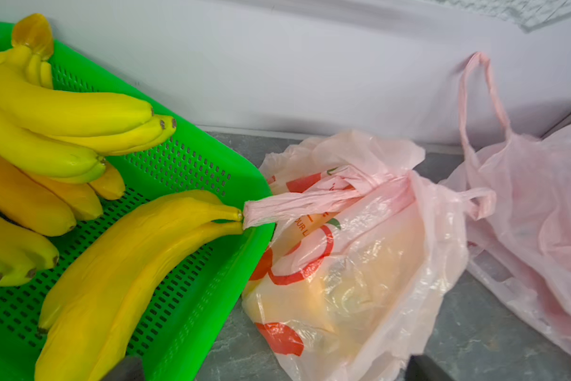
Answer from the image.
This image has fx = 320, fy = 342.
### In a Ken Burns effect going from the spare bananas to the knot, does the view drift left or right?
right

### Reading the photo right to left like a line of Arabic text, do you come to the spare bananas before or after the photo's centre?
after

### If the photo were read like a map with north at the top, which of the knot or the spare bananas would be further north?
the knot

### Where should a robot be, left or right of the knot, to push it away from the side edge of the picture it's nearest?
right

